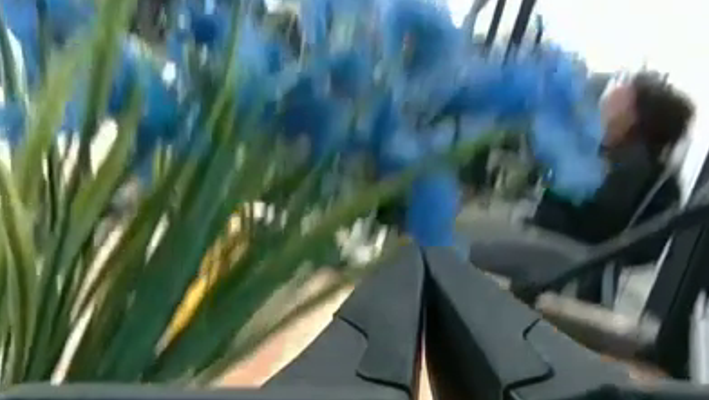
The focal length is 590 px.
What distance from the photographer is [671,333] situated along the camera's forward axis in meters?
0.74

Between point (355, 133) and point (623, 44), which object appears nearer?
point (355, 133)

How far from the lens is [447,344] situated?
3.42 inches

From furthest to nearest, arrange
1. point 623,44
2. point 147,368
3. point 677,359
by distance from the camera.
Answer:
point 623,44, point 677,359, point 147,368

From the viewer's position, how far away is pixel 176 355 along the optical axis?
7.20 inches

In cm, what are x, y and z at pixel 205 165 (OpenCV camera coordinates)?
(-4.5, -1.1, 18.0)

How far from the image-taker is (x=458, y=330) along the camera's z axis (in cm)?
8.1

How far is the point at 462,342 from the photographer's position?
0.08 metres

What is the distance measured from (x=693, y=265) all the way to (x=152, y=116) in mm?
741

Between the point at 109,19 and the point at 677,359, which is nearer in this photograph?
the point at 109,19

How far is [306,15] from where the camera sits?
0.557ft

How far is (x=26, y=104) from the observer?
0.16 meters

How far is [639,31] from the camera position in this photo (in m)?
3.79

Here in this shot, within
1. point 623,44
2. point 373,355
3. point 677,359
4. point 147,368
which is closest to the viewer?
point 373,355

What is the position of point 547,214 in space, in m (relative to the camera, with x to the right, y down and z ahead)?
(0.704, 0.052, 2.121)

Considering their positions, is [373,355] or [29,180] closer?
[373,355]

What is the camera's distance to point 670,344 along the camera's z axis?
0.74 meters

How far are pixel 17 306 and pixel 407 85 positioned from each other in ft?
0.42

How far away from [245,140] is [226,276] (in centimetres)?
4.3

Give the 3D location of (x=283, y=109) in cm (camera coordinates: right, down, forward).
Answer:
(-2.1, -2.7, 17.7)

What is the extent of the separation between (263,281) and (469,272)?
106 mm

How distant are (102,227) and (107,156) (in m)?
0.02

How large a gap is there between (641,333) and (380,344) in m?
0.82
